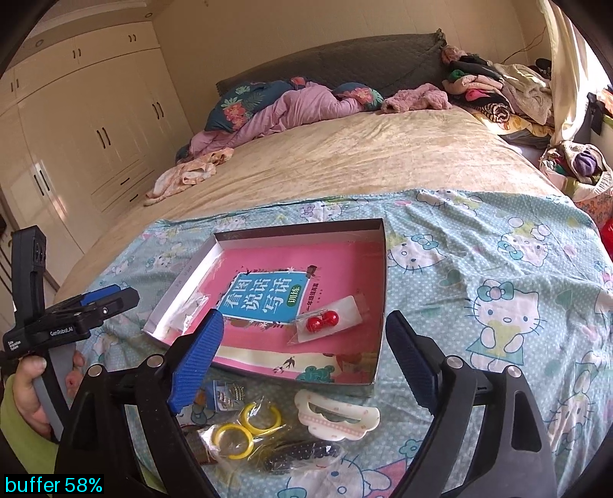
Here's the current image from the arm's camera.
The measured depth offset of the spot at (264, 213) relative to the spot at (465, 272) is ten inches.
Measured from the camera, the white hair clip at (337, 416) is six inches away.
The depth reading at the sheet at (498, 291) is eight inches.
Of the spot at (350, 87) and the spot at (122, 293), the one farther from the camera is the spot at (350, 87).
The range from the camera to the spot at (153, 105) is seventy-three inches.
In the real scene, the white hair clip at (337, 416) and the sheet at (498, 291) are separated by eight inches, point to point.
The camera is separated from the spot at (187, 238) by twenty inches.
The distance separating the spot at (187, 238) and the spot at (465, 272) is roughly twenty-two inches.
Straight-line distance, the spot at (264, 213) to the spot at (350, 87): forty-nine inches.
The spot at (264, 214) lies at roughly nineteen inches from the camera.
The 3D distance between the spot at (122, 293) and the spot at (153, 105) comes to one hundred twelve inches.
